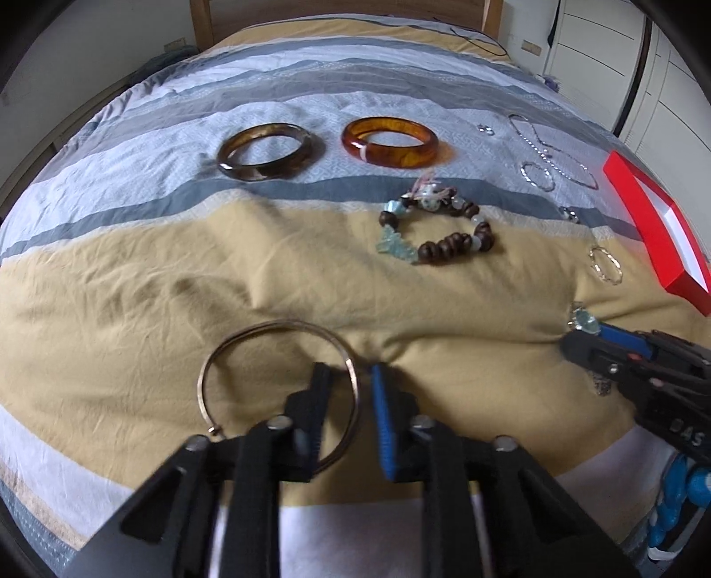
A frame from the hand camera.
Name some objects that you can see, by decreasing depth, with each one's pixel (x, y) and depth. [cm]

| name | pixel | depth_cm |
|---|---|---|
| amber bangle | [353, 135] | 17.8 |
| amber bangle | [289, 165] | 16.9 |
| silver ring | [569, 214] | 16.4 |
| brown beaded bracelet | [424, 195] | 14.9 |

